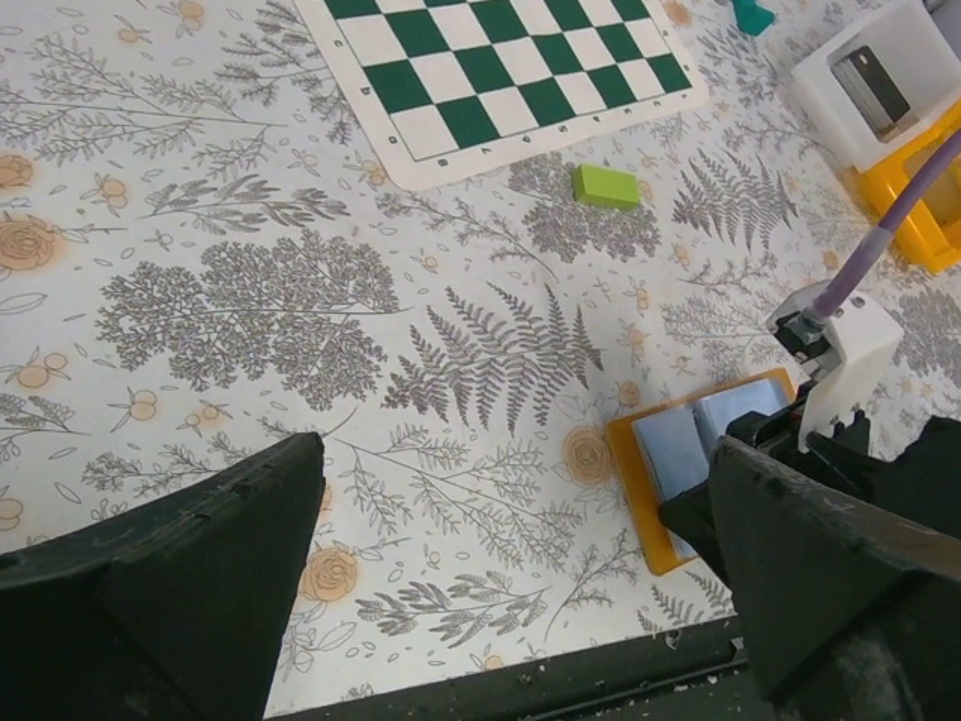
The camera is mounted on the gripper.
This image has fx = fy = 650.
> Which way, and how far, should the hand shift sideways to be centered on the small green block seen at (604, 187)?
6 centimeters right
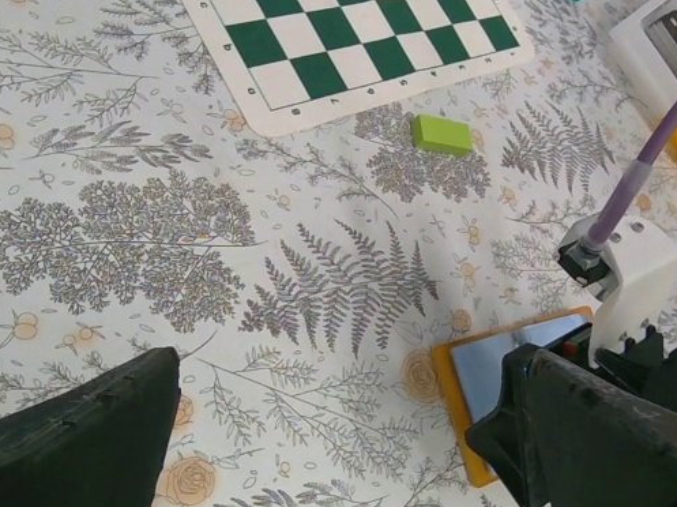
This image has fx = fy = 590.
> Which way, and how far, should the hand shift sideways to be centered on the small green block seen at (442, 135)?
7 centimeters right
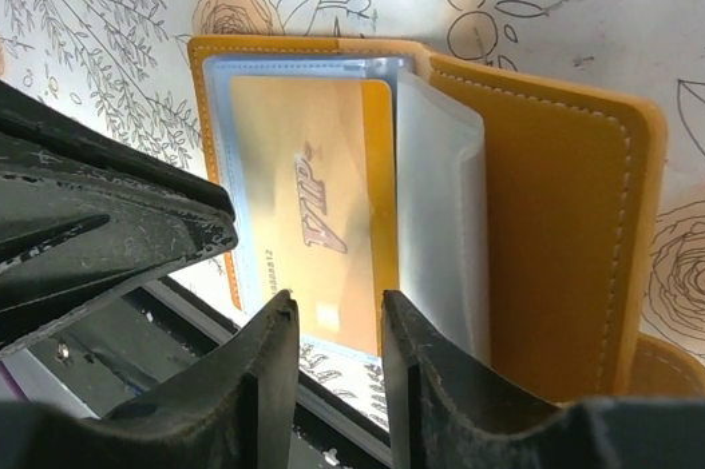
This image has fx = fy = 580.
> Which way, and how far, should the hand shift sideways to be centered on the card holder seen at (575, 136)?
4 centimeters right
